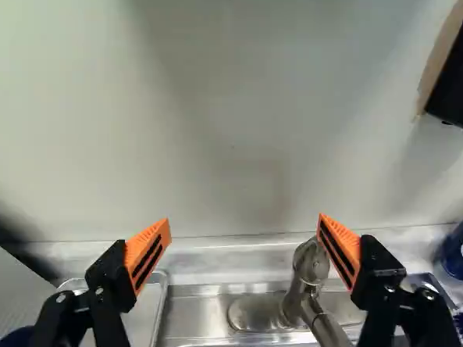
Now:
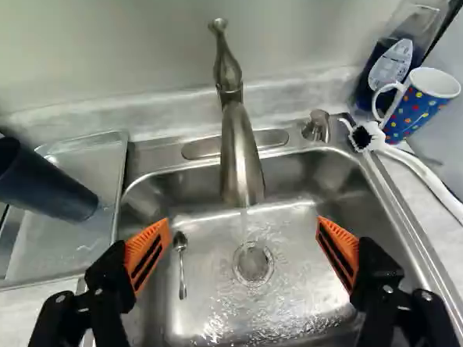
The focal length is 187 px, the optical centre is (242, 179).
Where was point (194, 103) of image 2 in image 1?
[251, 253]
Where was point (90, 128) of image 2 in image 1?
hidden
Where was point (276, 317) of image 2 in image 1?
out of view
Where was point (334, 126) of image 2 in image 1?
hidden
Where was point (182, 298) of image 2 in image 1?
out of view
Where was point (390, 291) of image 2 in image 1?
on the gripper
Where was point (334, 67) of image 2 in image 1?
[413, 226]
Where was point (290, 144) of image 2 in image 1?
hidden
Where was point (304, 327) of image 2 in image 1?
out of view
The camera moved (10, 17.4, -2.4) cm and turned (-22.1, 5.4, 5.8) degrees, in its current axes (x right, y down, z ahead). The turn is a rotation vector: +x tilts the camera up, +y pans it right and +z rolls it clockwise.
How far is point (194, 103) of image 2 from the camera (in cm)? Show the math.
In image 1: (251, 253)
Lens distortion: small
With the camera's turn undone = (251, 253) rotated by (22.1, -5.4, -5.8) degrees = (237, 177)
Parallax in y = 177 − 103 = 74 px
Pixels from centre = 177 − 179 = -2 px
Depth = (focal length × move down − pixels from centre × move ahead) ÷ parallax = (187 × 17.4 − (-2) × (-2.4)) ÷ 74 = (3253.8 − 4.8) ÷ 74 = 3249 ÷ 74 = 43.9 cm
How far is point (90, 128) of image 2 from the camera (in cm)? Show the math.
In image 1: hidden, so can't triangulate
Depth by eye ≈ 44.2 cm
